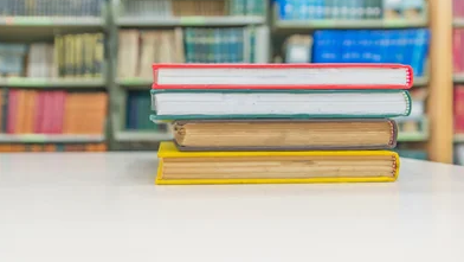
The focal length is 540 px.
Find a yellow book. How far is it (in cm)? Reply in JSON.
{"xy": [275, 165], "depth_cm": 39.5}
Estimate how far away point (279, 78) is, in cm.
39.1
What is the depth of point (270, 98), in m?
0.39
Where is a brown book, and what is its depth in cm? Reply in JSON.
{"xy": [285, 134], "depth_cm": 39.2}
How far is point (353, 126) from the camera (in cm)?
39.3
